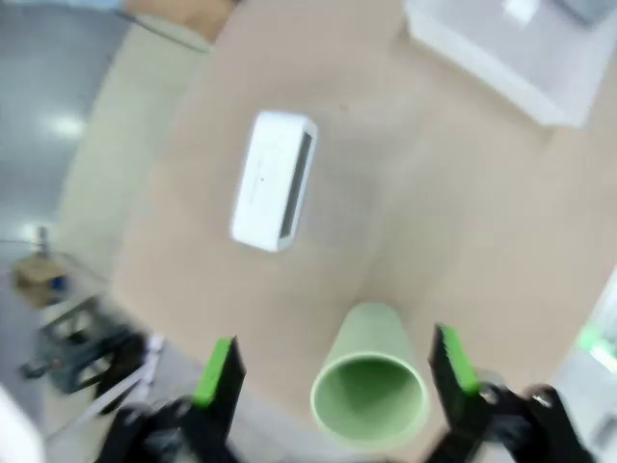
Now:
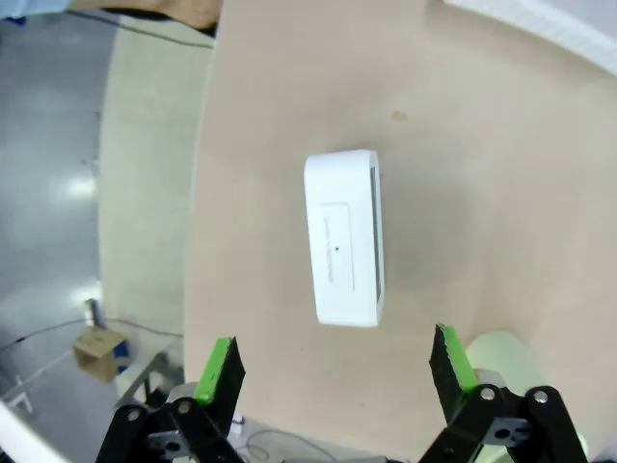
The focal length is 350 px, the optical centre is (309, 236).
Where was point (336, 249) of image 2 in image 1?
[262, 180]
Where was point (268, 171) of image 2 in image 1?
[235, 123]
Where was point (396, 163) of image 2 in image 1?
[330, 141]
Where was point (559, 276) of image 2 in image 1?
[445, 270]
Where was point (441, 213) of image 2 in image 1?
[354, 188]
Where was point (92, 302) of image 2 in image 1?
[44, 230]
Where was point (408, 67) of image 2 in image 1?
[362, 74]
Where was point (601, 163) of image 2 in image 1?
[503, 188]
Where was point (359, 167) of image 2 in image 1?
[295, 126]
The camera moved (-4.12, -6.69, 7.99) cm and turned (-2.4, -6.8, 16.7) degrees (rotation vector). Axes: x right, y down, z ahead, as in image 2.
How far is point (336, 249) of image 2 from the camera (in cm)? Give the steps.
In image 1: (262, 180)
Lens distortion: small
Without the rotation = (262, 180) rotated by (2.4, 6.8, -16.7) degrees = (287, 176)
Disparity in y = 176 - 249 = -73 px
Pixels from centre = 176 - 236 = -60 px
Depth = (focal length * move down - pixels from centre * move ahead) / disparity = (350 * (-6.69) - (-60) * 7.99) / (-73) = (-2341.5 - (-479.4)) / (-73) = -1862.1 / (-73) = 25.5 cm
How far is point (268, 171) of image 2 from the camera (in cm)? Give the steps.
In image 1: (235, 123)
Lens distortion: too large to triangulate
Estimated depth ~ 32.2 cm
